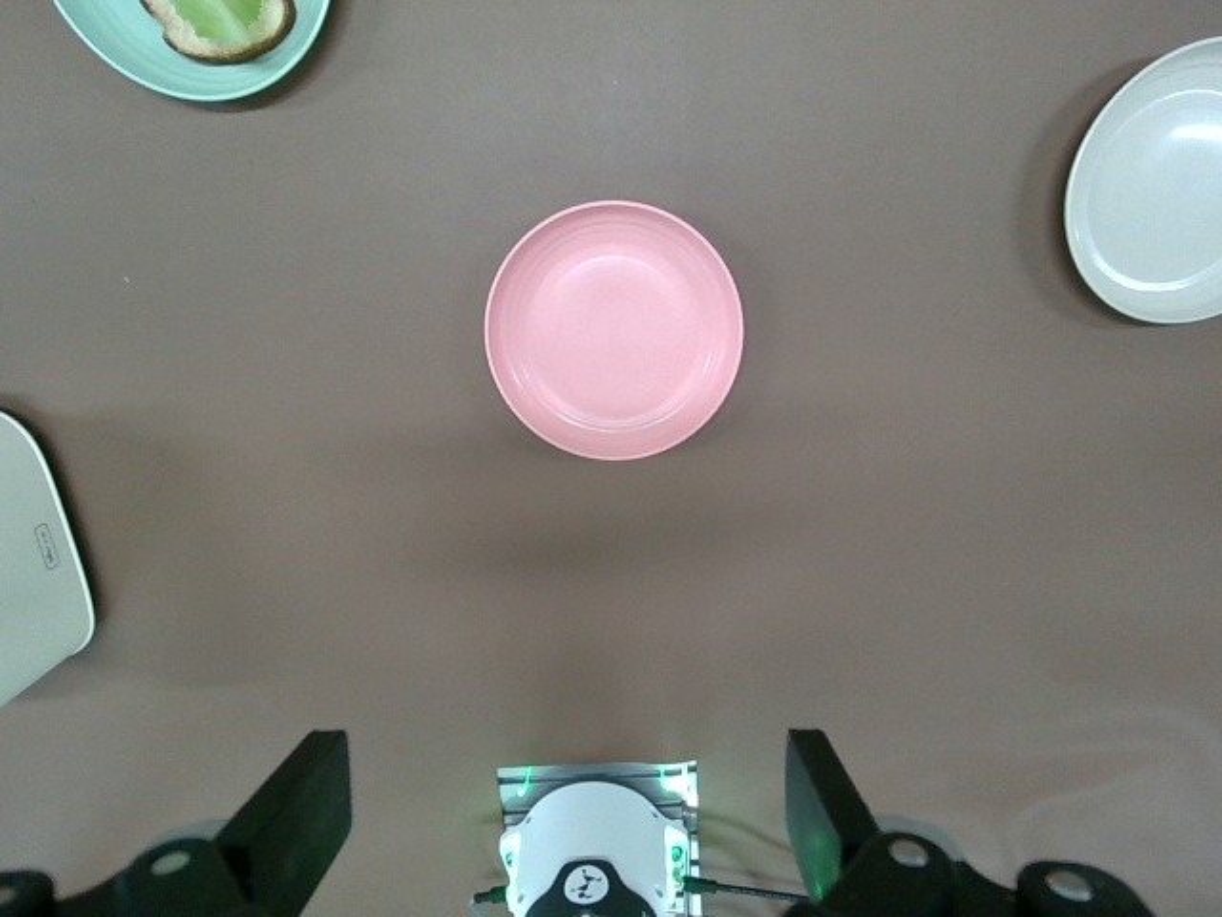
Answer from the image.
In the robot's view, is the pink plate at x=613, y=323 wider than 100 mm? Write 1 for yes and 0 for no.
1
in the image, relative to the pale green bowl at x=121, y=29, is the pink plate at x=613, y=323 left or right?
right
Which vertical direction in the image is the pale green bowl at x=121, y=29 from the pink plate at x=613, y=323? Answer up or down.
up
